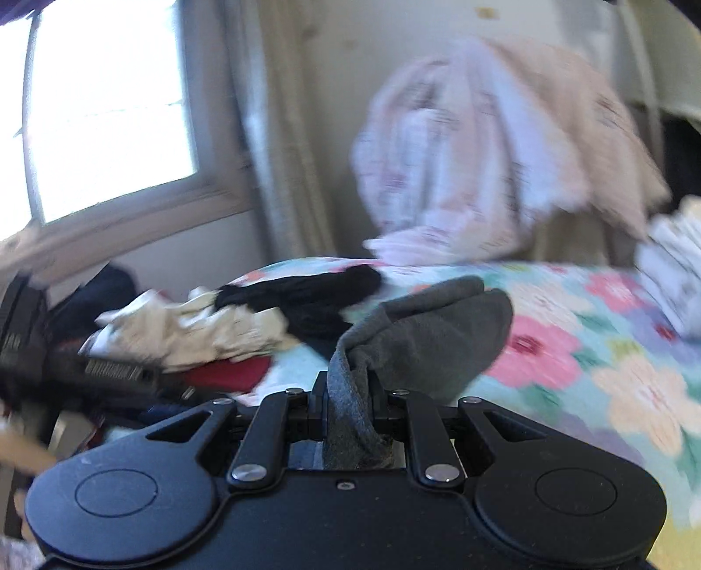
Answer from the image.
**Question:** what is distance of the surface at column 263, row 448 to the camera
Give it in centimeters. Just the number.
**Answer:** 6.5

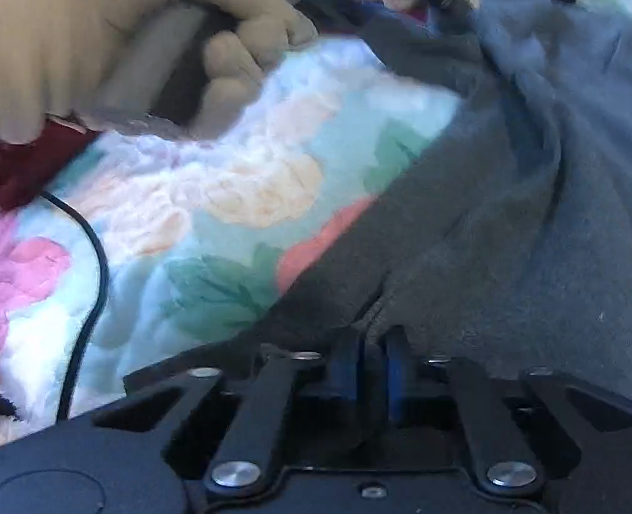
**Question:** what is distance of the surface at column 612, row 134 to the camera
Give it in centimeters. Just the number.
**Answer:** 20.5

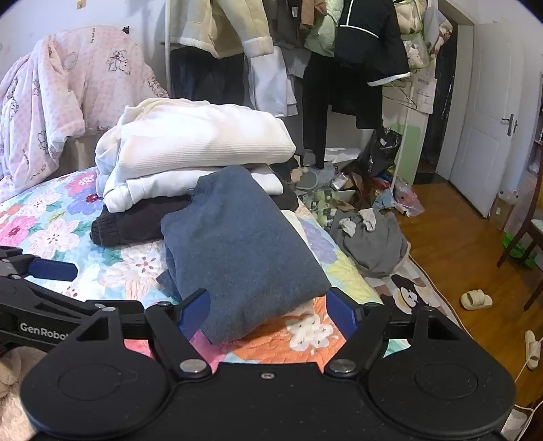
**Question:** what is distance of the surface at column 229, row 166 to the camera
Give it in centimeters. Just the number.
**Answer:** 35.7

